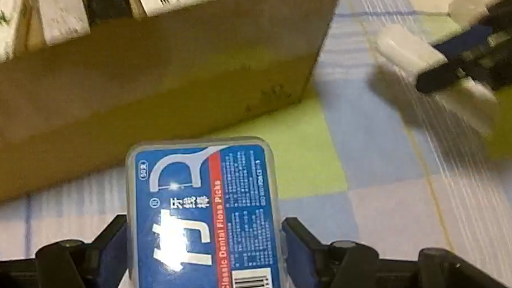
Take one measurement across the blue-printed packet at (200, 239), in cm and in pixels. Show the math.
Actual span ≈ 5.0 cm
Edge pixels: (131, 243), (280, 236)
Apparent span = √((280 − 131)² + (243 − 236)²) = 149 px
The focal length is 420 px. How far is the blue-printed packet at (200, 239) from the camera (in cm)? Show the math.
Depth = focal length × actual span ÷ apparent span = 420 × 5.0 ÷ 149 = 14.1 cm
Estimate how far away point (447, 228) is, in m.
0.26
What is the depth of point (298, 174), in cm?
28.2
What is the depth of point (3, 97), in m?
0.18
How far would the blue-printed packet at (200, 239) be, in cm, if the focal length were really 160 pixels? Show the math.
Depth = focal length × actual span ÷ apparent span = 160 × 5.0 ÷ 149 = 5.4 cm
